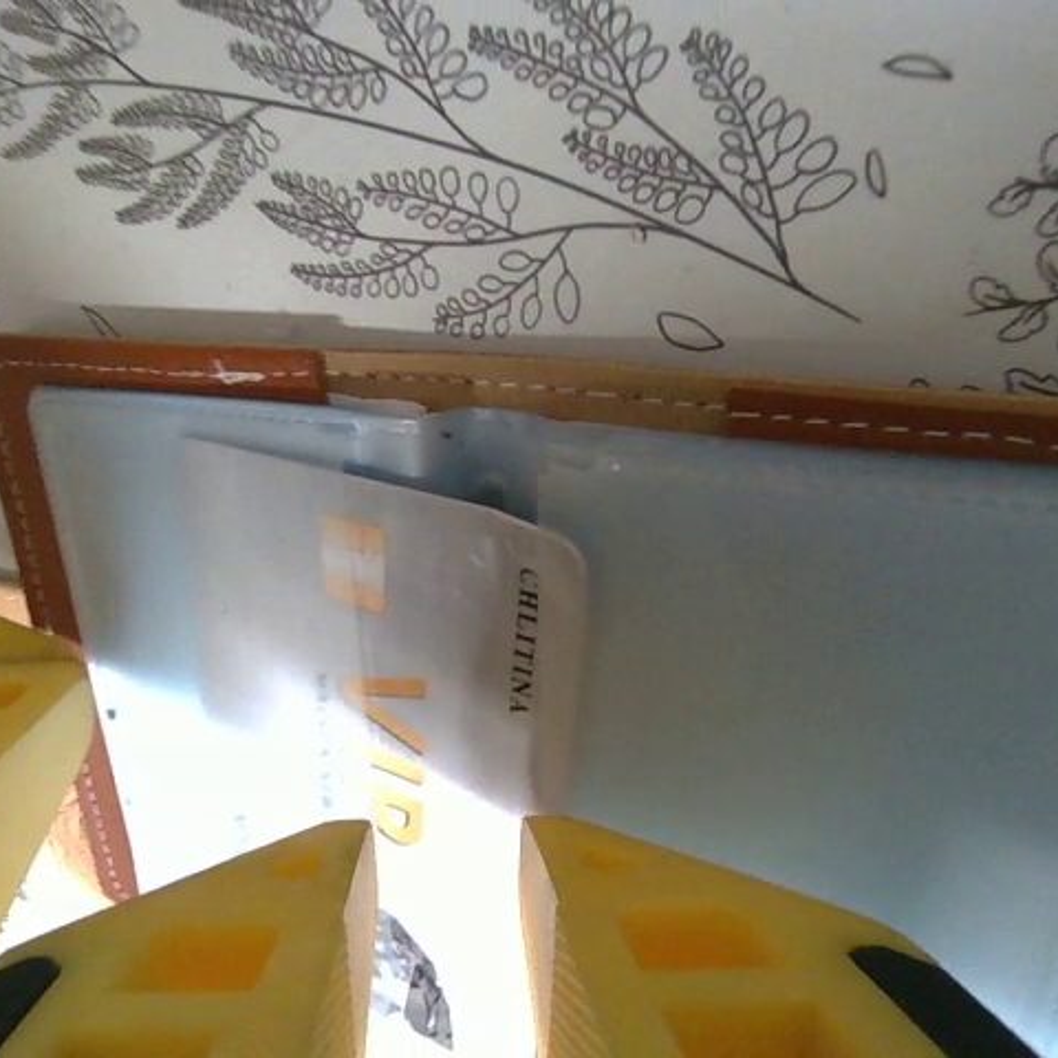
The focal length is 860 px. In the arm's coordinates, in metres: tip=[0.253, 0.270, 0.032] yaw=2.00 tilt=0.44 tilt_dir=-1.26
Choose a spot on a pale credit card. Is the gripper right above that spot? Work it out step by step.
Pale credit card: at (389, 640)
Spot straight below the gripper: (490, 790)
Gap right in the image ~ -0.013 m
Gap up in the image ~ 0.017 m
Image right, in the arm's axes = (cos(yaw), sin(yaw)) = (cos(2.00), sin(2.00)) = (-0.416, 0.909)
Image up, in the arm's axes = (-sin(yaw), cos(yaw)) = (-0.909, -0.416)
Move = gap right * image right + gap up * image up = -0.013 * (-0.416, 0.909) + 0.017 * (-0.909, -0.416) = (-0.010, -0.019) m
Goal = tip + move = (0.253, 0.270) + (-0.010, -0.019) = (0.243, 0.251) m
Distance to move = sqrt((-0.010)**2 + (-0.019)**2) = 0.021 m
Lined up (within 0.02 m)? 0.021 >= 0.02, so no
